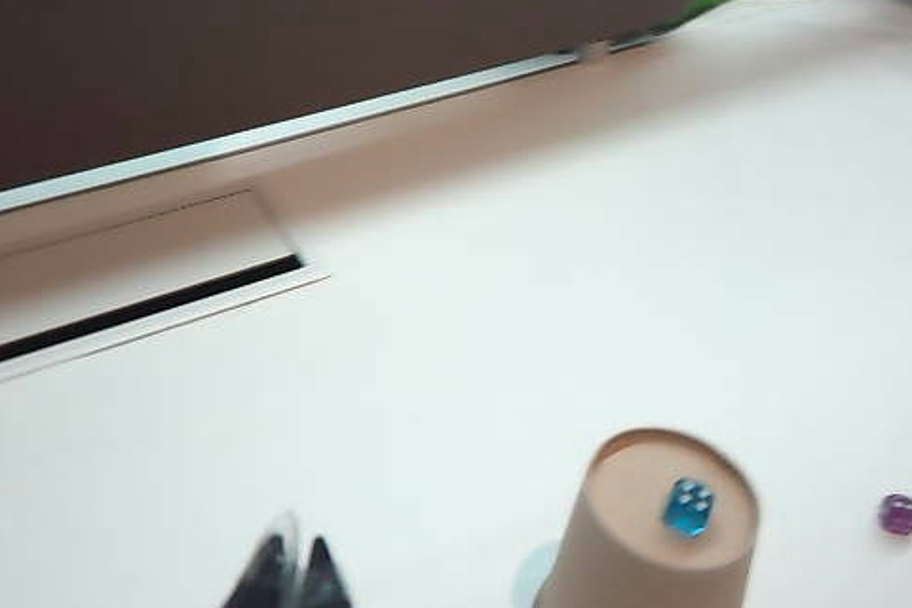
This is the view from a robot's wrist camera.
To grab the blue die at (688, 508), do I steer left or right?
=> right
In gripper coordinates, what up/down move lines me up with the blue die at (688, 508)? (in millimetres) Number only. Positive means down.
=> 122
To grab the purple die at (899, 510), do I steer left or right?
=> right
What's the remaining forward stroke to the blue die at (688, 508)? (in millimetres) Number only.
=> 124
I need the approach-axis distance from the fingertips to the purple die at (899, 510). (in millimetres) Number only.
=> 192
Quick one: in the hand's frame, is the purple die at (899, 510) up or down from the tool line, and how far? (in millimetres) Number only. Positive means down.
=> 195
